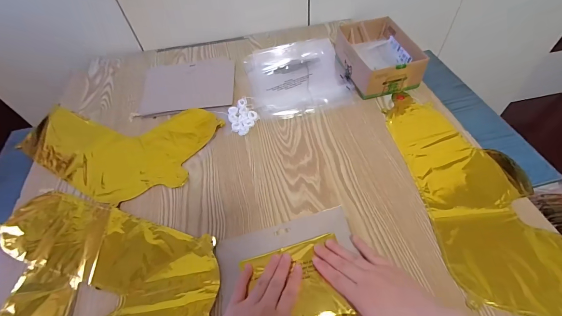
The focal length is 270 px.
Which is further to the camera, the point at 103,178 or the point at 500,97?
the point at 500,97

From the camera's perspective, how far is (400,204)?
0.416 meters

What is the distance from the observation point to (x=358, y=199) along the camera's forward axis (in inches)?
16.74

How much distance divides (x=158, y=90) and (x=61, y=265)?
0.386 metres

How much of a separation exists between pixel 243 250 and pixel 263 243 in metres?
0.029

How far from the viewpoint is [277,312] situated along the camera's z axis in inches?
12.43

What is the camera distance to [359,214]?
16.10 inches

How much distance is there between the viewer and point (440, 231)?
0.383m

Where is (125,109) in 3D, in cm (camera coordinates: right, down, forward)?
(-34.4, -10.8, 60.0)

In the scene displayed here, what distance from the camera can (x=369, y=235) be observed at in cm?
38.9

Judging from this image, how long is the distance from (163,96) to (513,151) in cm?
71.1

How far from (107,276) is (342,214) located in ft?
1.125

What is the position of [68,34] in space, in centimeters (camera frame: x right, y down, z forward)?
(-87.9, -51.1, 112.0)

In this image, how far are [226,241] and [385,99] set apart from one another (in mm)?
413

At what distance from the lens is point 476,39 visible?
122.6 cm

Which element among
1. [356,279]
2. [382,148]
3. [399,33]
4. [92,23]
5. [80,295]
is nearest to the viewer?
[356,279]

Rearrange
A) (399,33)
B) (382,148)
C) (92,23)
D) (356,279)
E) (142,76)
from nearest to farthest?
(356,279), (382,148), (399,33), (142,76), (92,23)

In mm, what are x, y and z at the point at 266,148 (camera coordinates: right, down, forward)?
(-28, -18, 503)

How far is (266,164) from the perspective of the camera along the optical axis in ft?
1.578

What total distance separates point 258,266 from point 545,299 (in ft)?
1.180

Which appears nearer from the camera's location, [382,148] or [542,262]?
[542,262]

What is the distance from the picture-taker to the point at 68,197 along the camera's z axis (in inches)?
18.38

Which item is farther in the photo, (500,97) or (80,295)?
(500,97)
